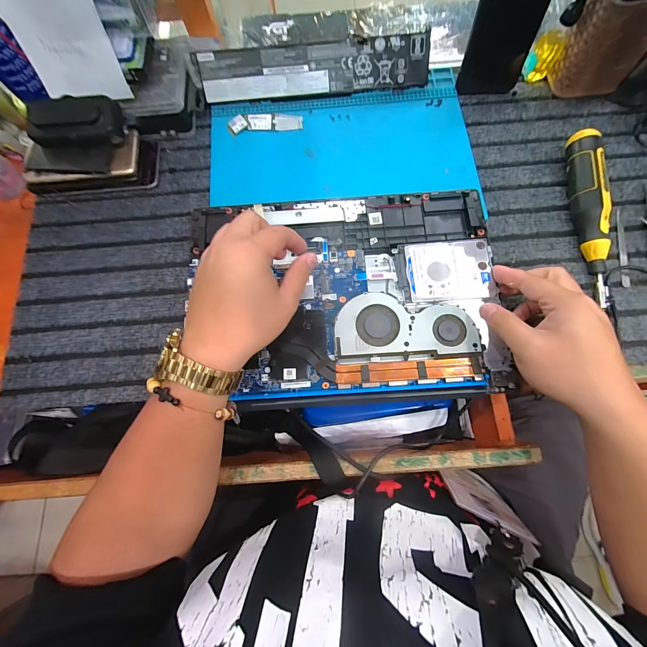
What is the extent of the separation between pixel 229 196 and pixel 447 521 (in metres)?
0.454

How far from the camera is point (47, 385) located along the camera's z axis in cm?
35.8

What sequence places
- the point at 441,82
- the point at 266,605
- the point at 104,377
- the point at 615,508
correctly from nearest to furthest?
the point at 266,605, the point at 615,508, the point at 104,377, the point at 441,82

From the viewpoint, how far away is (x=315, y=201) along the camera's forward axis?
395 mm

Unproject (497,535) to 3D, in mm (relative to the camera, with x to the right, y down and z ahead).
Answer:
(169, 205, 304)

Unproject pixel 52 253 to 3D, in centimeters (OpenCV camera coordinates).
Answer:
(-35.3, -9.2, 40.9)

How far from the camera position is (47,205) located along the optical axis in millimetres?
424

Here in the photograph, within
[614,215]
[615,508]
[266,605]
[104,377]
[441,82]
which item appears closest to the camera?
[266,605]

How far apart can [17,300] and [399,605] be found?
1.690ft

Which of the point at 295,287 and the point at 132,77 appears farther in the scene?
the point at 132,77

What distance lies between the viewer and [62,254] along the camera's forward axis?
0.410 meters

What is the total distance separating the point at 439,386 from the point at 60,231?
1.687 ft

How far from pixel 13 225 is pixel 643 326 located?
31.18 inches

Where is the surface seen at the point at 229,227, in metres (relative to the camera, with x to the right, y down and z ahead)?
(-0.084, -0.086, 0.280)

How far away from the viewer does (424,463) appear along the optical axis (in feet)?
1.072

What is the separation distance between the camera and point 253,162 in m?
0.426

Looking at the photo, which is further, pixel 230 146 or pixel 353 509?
pixel 230 146

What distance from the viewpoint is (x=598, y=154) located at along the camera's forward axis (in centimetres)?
36.9

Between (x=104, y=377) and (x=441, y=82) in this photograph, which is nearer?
(x=104, y=377)

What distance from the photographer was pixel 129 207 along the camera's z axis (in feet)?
1.375

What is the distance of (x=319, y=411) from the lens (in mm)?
400

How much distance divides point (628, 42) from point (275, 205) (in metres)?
0.466

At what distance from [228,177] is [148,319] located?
8.31 inches
